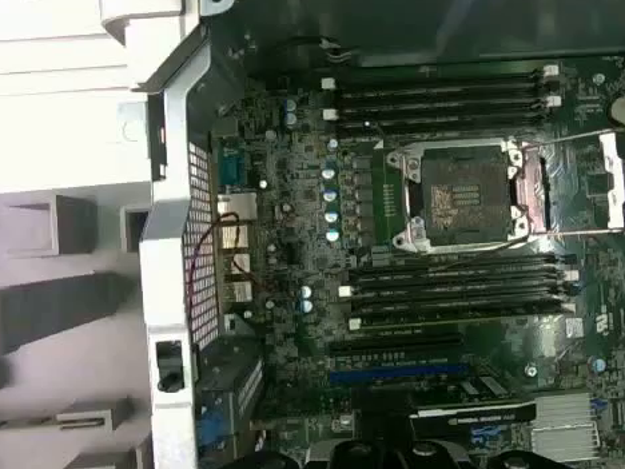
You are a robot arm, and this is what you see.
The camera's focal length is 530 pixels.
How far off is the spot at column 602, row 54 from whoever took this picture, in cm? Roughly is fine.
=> Estimated at 35 cm.
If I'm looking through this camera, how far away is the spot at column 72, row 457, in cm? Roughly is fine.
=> Approximately 38 cm.
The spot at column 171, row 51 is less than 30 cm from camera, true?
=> Yep.
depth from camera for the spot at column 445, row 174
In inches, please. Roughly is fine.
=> Looks like 14 in.
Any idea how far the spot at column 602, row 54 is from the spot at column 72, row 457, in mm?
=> I get 463 mm.
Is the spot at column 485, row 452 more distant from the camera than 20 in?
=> Nope.
